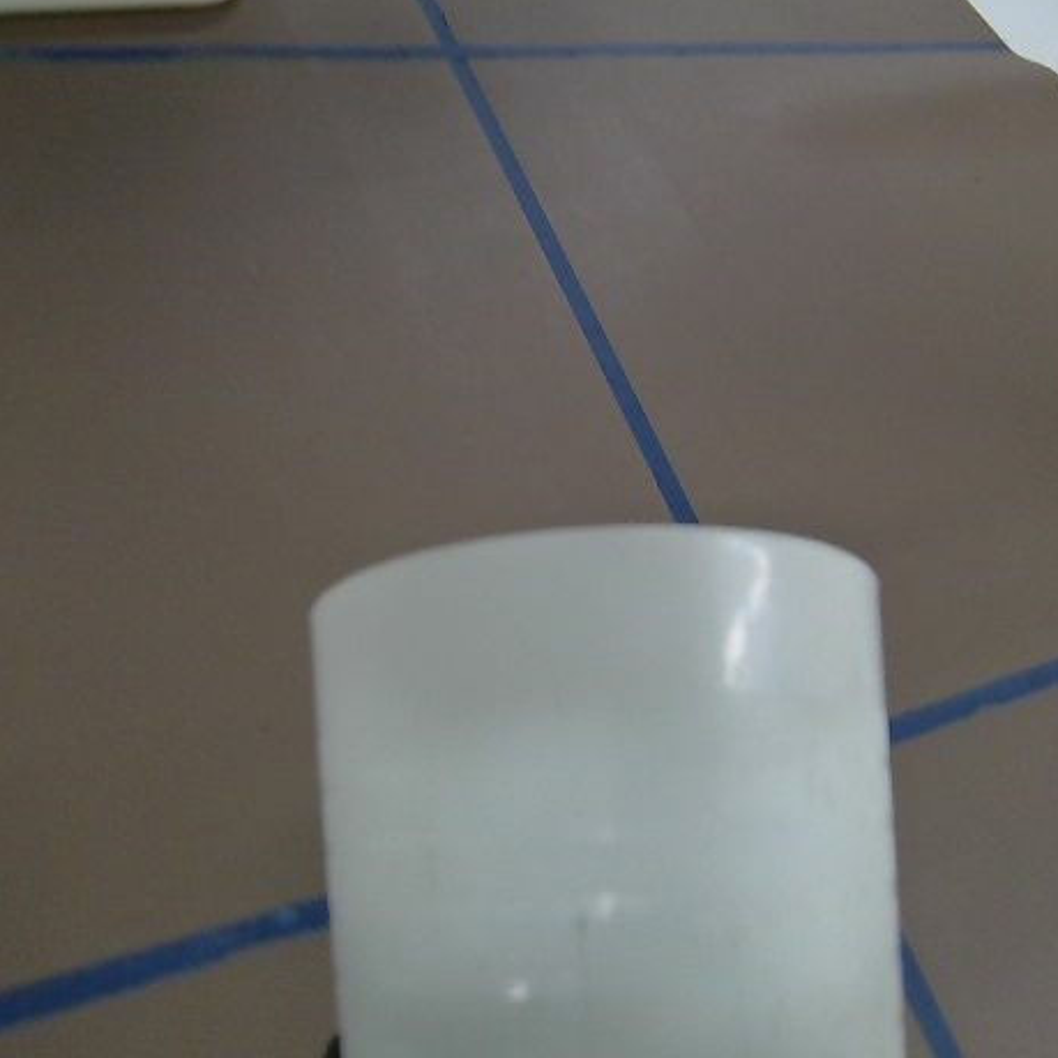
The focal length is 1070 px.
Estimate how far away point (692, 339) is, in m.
0.482
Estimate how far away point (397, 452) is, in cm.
40.8
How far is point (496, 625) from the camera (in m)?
0.102
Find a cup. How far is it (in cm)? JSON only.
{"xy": [609, 794], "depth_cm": 9.6}
